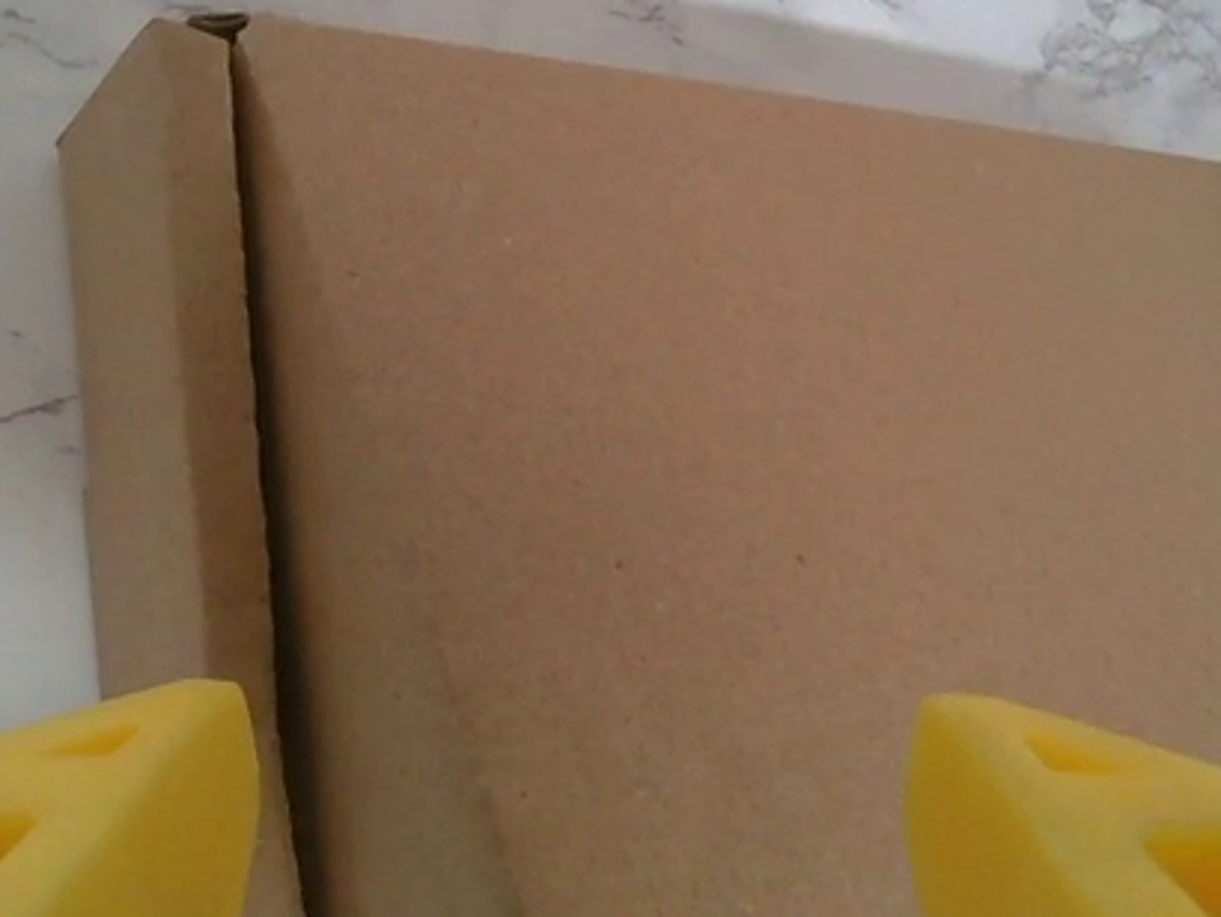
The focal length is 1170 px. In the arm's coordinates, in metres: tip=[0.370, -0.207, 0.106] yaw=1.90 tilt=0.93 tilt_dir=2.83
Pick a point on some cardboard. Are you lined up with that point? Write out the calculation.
Cardboard: pixel (719, 421)
Where the gripper would land if lowered straight down: (412, 718)
Error right in the picture ~ 0.045 m
Error up in the picture ~ 0.035 m
Picture right, in the arm's axes = (cos(yaw), sin(yaw)) = (cos(1.90), sin(1.90)) = (-0.323, 0.946)
Picture up, in the arm's axes = (-sin(yaw), cos(yaw)) = (-0.946, -0.323)
Move = error right * picture right + error up * picture up = 0.045 * (-0.323, 0.946) + 0.035 * (-0.946, -0.323) = (-0.048, 0.031) m
New position = tip + move = (0.370, -0.207) + (-0.048, 0.031) = (0.322, -0.176) m
Distance to move = sqrt((-0.048)**2 + 0.031**2) = 0.057 m
Lined up (within 0.02 m)? 0.057 >= 0.02, so no
